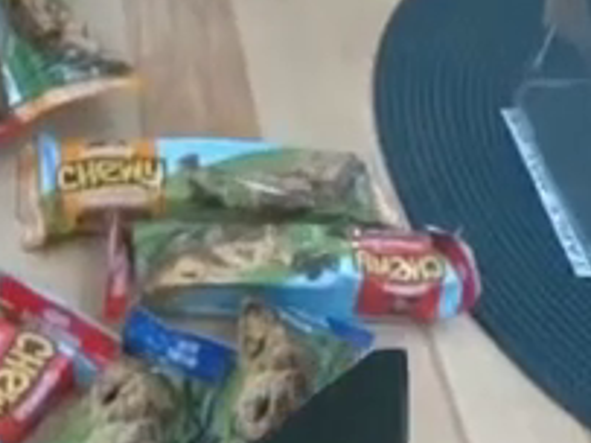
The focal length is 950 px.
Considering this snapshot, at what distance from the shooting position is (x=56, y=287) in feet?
1.005

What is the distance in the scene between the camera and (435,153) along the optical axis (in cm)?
39.4

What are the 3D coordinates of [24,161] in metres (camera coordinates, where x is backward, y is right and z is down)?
(-0.334, -0.088, -0.020)

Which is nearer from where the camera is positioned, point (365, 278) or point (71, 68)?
point (365, 278)

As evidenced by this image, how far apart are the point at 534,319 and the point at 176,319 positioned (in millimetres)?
130

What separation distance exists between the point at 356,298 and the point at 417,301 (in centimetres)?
2.2

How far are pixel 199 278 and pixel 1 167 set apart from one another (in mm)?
86

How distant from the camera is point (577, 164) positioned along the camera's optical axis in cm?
41.1

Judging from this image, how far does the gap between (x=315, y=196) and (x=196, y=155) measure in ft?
0.141

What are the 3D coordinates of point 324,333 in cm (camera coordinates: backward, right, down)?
(-29.7, 1.0, 3.5)

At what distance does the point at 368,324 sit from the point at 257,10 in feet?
0.575

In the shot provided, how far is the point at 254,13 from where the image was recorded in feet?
1.419

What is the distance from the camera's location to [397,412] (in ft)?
0.299

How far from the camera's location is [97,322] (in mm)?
301

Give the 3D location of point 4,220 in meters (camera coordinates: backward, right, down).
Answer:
(-0.320, -0.091, 0.000)

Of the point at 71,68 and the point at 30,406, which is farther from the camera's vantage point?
the point at 71,68

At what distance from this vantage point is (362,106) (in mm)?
405

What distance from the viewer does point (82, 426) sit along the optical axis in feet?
0.847

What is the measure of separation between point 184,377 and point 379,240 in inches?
3.45

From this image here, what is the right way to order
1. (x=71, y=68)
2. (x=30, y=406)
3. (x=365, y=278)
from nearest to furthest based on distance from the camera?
(x=30, y=406), (x=365, y=278), (x=71, y=68)

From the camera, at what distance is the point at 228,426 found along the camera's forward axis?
25.8cm

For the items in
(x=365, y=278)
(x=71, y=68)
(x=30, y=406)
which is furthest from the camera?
(x=71, y=68)
